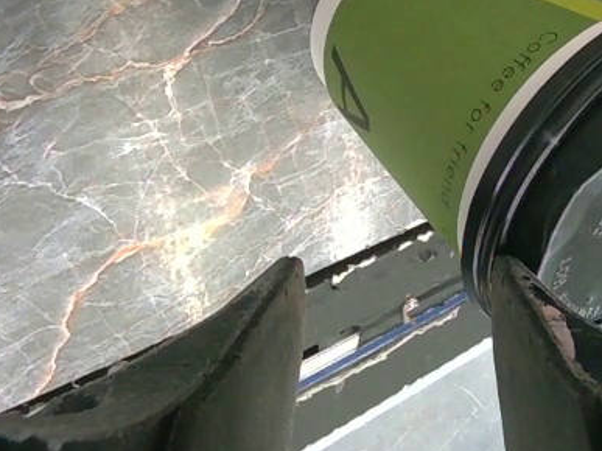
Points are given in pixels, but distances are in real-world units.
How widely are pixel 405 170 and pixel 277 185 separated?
0.09 meters

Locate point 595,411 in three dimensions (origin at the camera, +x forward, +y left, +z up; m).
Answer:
(0.067, -0.030, -0.019)

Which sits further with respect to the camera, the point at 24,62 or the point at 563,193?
the point at 24,62

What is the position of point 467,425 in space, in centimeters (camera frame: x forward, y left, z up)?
(47.2, -11.9, -14.1)

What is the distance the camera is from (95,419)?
7.0cm

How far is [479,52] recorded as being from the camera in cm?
14.8

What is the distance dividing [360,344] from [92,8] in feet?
0.70

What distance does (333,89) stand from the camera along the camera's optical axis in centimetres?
20.2

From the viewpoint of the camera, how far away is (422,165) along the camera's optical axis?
0.16m

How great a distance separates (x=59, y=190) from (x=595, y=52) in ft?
0.50

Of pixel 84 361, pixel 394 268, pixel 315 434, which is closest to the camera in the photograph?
pixel 84 361

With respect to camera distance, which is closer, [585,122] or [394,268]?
[585,122]

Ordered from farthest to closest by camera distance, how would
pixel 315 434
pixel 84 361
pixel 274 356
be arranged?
pixel 315 434 → pixel 84 361 → pixel 274 356

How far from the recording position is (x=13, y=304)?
0.22 metres

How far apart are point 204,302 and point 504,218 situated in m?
0.16

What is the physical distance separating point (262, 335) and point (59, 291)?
0.14 meters

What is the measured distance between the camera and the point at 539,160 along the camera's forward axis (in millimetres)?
127

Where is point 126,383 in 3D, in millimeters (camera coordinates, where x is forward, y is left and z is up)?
(87, 21, -19)

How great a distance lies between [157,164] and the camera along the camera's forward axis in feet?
0.72

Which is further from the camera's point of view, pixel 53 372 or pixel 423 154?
pixel 53 372

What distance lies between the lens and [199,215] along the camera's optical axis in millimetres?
240

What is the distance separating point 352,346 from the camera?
338 mm

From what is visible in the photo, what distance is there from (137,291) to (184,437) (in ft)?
0.59
